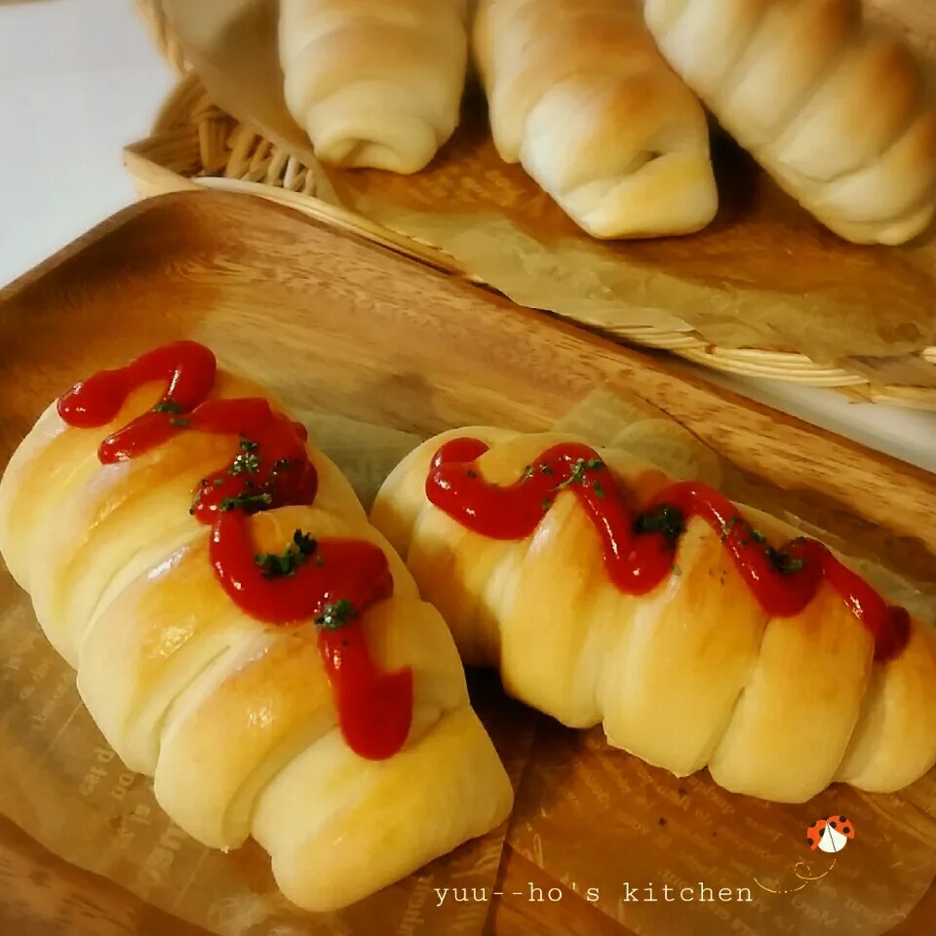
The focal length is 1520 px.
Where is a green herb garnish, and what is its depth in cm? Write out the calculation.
Location: (288, 557)
Opposite edges: (263, 570), (315, 541)
Size in the image = sqrt((315 - 263)**2 + (570 - 541)**2) = 60 px
True size ~ 1.2 cm
Distance from the camera = focal length * true size / size in the image = 1520 * 1.2 / 60 = 30.4 cm
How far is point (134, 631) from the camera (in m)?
0.30
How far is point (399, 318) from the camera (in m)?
0.42
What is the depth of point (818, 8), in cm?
40.2
